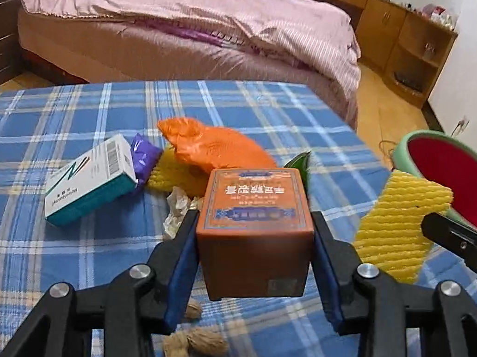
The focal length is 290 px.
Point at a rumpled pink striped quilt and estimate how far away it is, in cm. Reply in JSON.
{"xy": [215, 20], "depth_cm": 95.4}
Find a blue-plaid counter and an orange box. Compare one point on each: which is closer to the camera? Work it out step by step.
Blue-plaid counter: at (30, 246), depth ≈ 16.8 cm
Orange box: at (256, 232), depth ≈ 9.9 cm
Depths: 9.9 < 16.8
Answer: orange box
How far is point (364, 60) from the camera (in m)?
2.912
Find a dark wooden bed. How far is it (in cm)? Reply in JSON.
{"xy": [129, 29], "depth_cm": 98.7}
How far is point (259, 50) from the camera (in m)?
0.928
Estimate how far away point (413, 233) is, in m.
0.167
